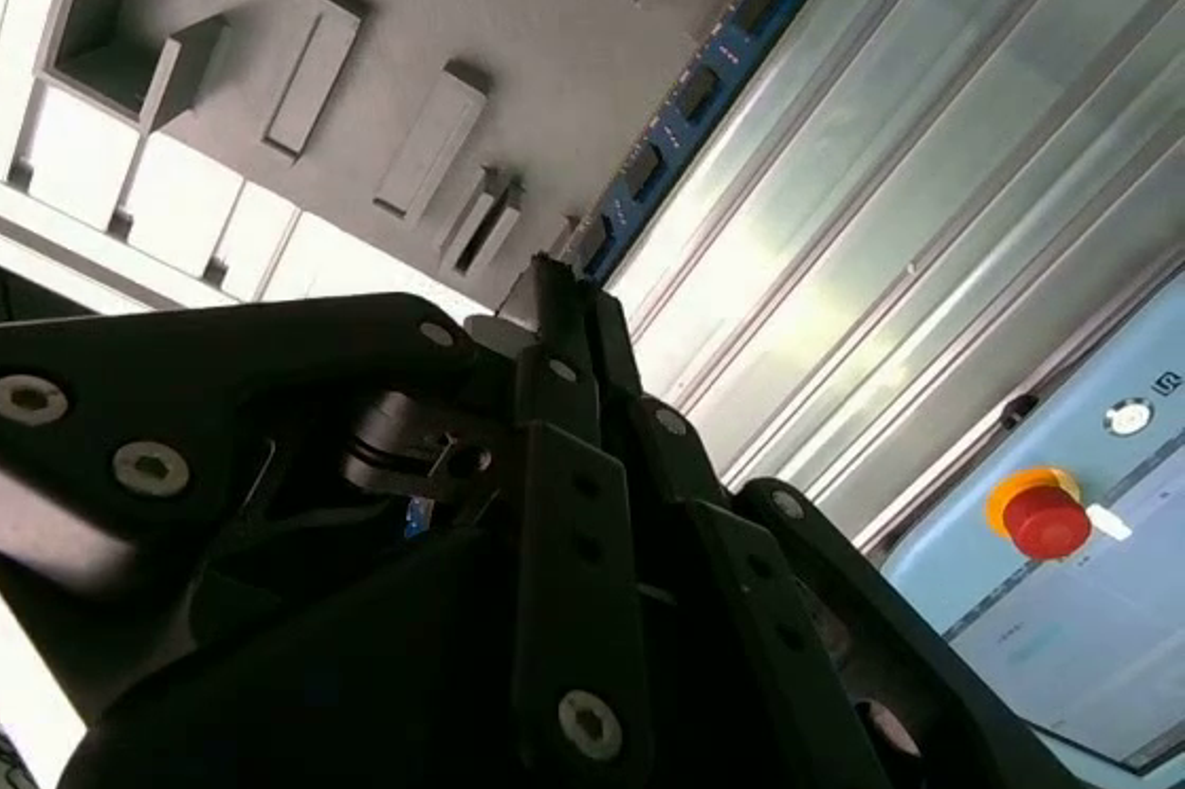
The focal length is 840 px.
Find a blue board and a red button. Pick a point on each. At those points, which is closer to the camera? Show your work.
Blue board: pixel (1080, 637), depth ≈ 38.4 cm
Red button: pixel (1046, 521), depth ≈ 32.4 cm
Depths: 32.4 < 38.4
Answer: red button
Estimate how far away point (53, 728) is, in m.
0.067
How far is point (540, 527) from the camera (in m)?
0.086
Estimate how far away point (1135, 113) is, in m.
0.293
